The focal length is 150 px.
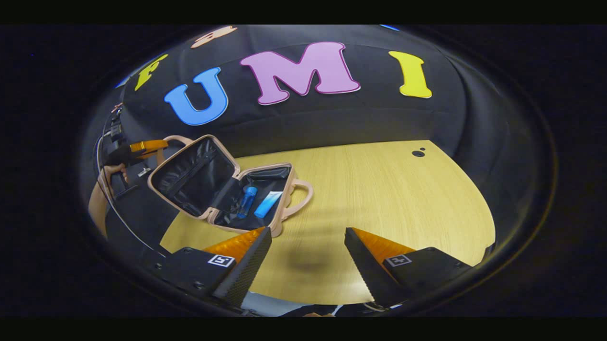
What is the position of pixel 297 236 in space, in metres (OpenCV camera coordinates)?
(-0.014, 0.178, 0.315)

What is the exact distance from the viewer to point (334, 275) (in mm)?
208

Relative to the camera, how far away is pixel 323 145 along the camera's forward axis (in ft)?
2.066

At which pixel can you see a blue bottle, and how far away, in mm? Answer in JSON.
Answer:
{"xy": [248, 201], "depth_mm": 443}

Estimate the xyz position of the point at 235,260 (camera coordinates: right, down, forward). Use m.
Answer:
(-0.046, 0.065, 0.068)

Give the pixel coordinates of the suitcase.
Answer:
(227, 183)

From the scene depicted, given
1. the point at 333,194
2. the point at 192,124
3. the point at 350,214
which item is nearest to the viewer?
the point at 350,214

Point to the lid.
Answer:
(191, 175)

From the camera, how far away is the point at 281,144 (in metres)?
0.638

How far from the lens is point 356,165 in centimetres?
50.1

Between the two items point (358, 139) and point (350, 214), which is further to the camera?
point (358, 139)

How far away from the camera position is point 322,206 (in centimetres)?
38.4

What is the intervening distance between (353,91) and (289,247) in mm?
571

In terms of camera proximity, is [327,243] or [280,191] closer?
[327,243]

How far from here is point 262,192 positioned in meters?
0.468

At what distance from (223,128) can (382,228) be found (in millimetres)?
724

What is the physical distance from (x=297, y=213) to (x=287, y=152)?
0.386m

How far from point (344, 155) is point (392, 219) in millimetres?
348

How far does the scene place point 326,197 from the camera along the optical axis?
0.406m

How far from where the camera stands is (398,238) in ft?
0.780

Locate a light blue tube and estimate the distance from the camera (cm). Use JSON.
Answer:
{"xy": [268, 204], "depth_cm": 40.6}

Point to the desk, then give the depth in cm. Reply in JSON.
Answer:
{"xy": [380, 199], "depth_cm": 34.9}
